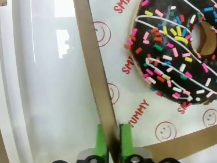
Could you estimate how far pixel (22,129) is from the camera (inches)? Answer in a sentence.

From where the picture was taken, pixel (22,129) is about 6.0 inches away.

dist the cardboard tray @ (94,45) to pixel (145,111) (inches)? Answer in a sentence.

In the real scene, the cardboard tray @ (94,45) and pixel (145,111) are separated by 2.6 inches, point to point.

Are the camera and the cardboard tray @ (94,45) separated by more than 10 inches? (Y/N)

N.

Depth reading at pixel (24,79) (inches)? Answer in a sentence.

The depth of pixel (24,79) is 6.0 inches.

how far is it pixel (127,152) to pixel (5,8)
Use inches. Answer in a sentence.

Taking depth into account, pixel (127,152) and pixel (5,8) are 5.0 inches apart.

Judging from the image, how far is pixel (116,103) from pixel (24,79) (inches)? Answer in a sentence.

The distance separating pixel (116,103) and pixel (24,79) is roughly 2.9 inches.

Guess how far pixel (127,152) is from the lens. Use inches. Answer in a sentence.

Pixel (127,152) sits 4.4 inches from the camera.

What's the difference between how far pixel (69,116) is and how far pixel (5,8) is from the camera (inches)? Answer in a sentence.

The camera's distance to pixel (69,116) is greater than its distance to pixel (5,8) by 1.3 inches.

